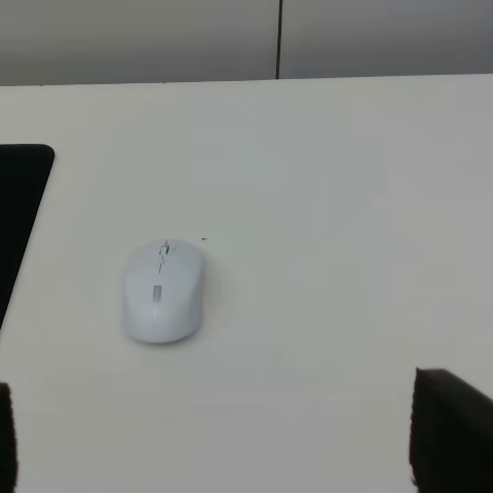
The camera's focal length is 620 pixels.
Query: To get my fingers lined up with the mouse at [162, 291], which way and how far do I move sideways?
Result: Left 0.6 inches
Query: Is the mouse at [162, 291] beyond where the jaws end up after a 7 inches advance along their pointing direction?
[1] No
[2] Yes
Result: 2
